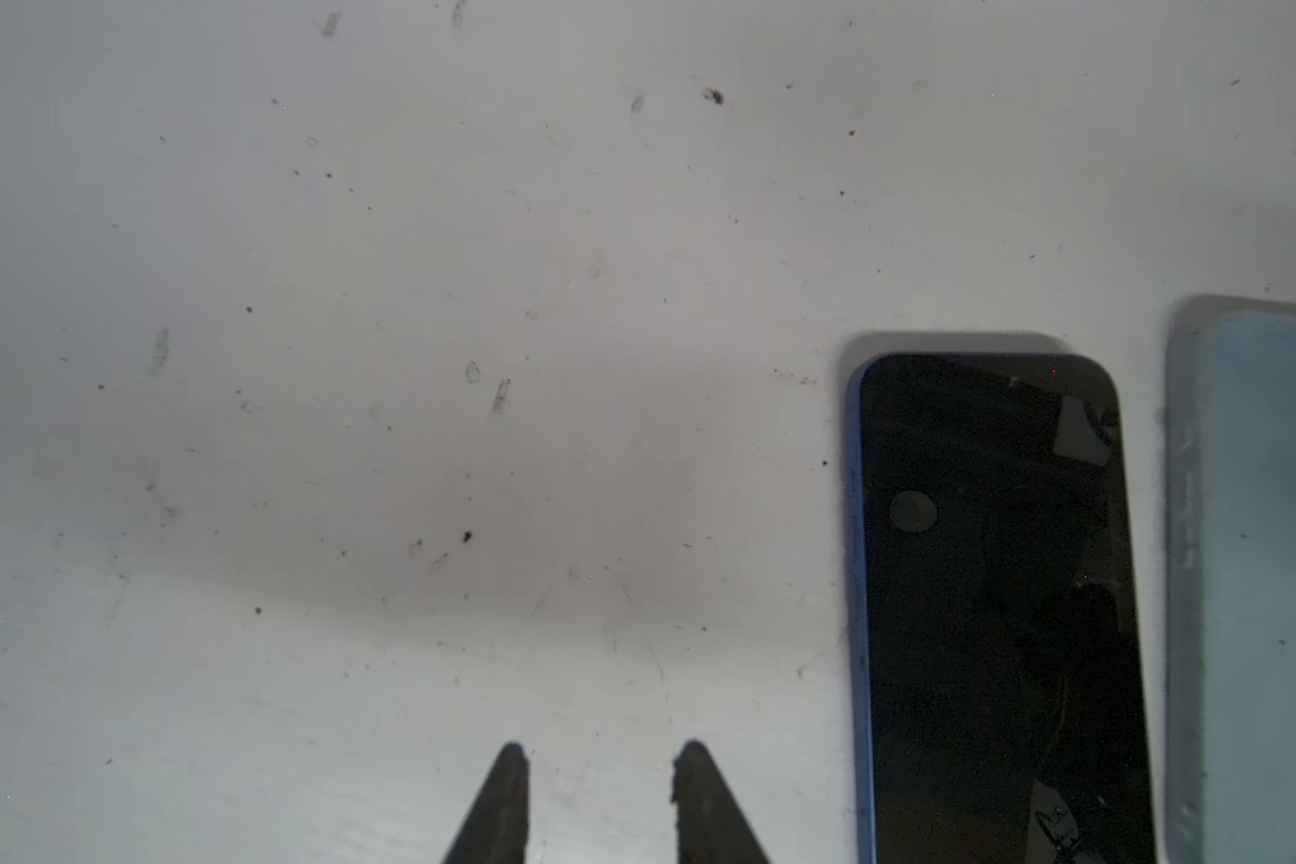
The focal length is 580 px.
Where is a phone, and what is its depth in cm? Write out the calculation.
Position in the image: (1000, 712)
Edge pixels: (853, 667), (1139, 655)
Size in the image = sqrt((1139 - 853)^2 + (667 - 655)^2) = 286 px
True size ≈ 7.4 cm
Depth = focal length * true size / size in the image = 580 * 7.4 / 286 = 15.0 cm
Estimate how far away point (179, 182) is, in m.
0.173
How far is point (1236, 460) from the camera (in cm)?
16.4
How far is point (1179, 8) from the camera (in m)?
0.184
